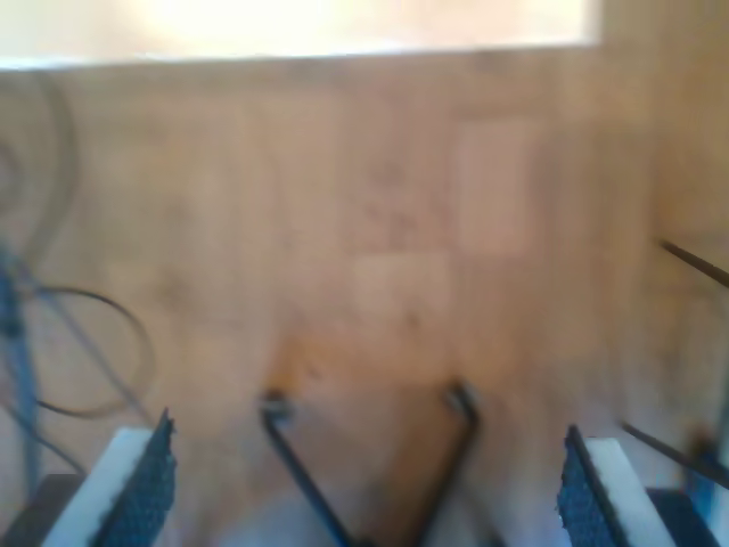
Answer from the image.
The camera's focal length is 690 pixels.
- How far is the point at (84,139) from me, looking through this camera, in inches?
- 13.6 inches
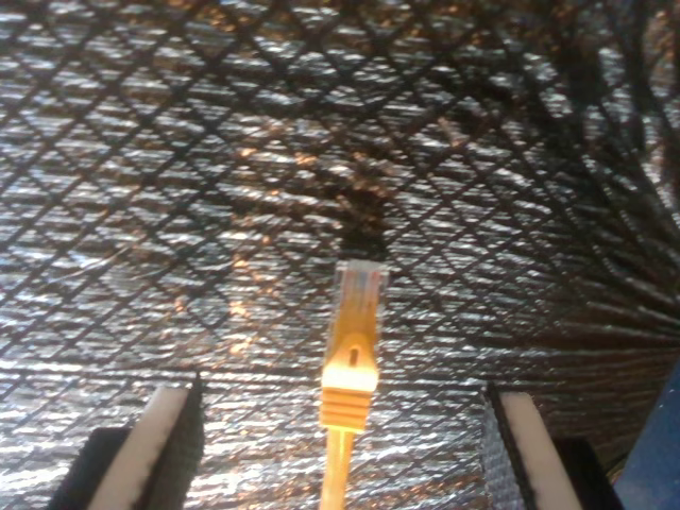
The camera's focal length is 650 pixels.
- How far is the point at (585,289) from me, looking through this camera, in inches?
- 6.1 inches
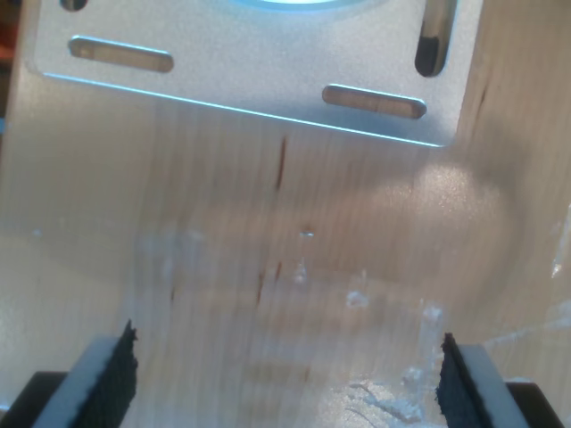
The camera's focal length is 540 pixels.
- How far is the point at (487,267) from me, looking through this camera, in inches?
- 6.8 inches
